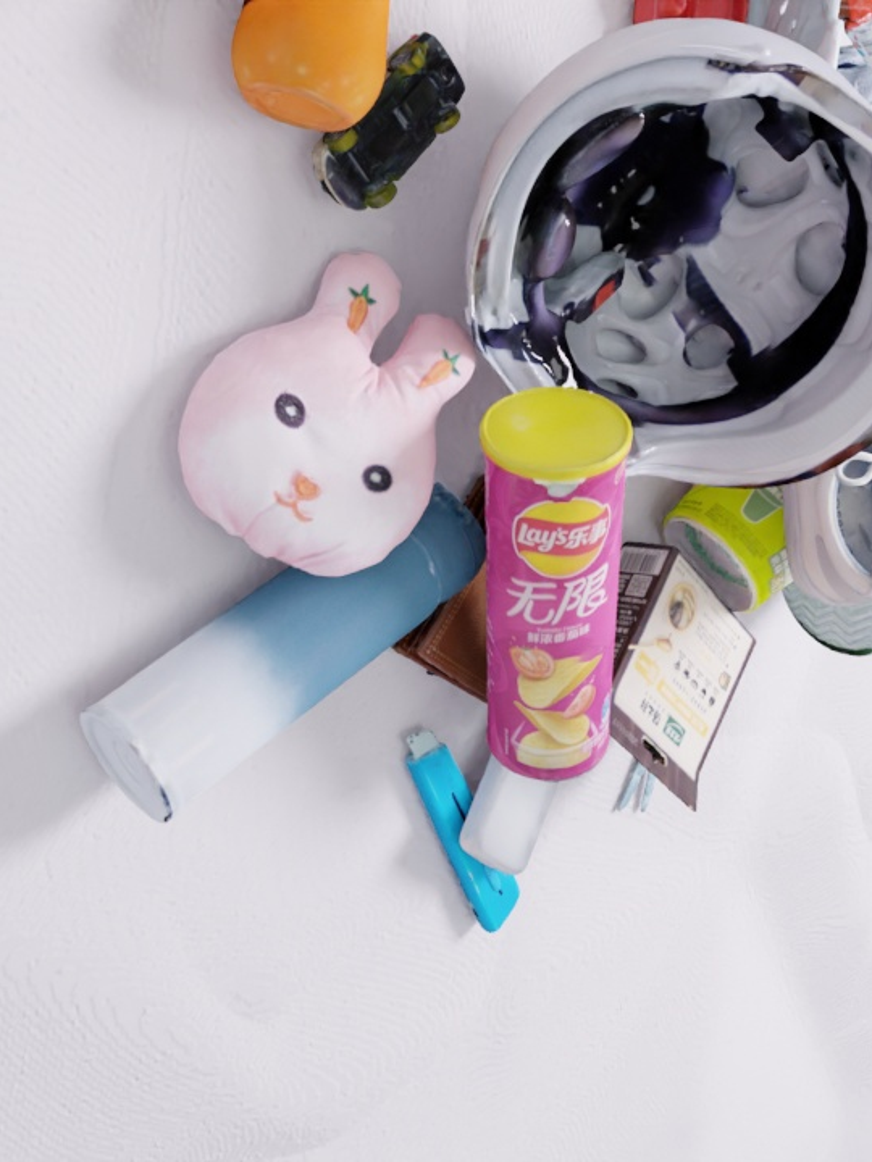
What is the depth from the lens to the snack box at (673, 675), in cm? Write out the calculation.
Edges: (687, 562), (673, 794)
Real span parallel to the image plane ≈ 14.2 cm
Span in pixels = √((687 - 673)² + (794 - 562)²) = 232 px
Focal length ≈ 1480 px
Distance from the camera = focal length · real span / span in pixels = 1480 · 14.2 / 232 = 90.6 cm
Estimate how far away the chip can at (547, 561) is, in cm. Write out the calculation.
Edges: (554, 387), (554, 783)
Real span parallel to the image plane ≈ 20.2 cm
Span in pixels = 783 - 387 = 396 px
Distance from the camera = focal length · real span / span in pixels = 1480 · 20.2 / 396 = 75.5 cm
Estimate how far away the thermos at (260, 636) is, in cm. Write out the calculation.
Edges: (109, 777), (462, 501)
Real span parallel to the image plane ≈ 21.8 cm
Span in pixels = √((462 - 109)² + (777 - 501)²) = 448 px
Distance from the camera = focal length · real span / span in pixels = 1480 · 21.8 / 448 = 72.0 cm
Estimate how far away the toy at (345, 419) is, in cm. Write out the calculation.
Edges: (452, 319), (250, 549)
Real span parallel to the image plane ≈ 14.4 cm
Span in pixels = √((452 - 250)² + (549 - 319)²) = 306 px
Distance from the camera = focal length · real span / span in pixels = 1480 · 14.4 / 306 = 69.6 cm
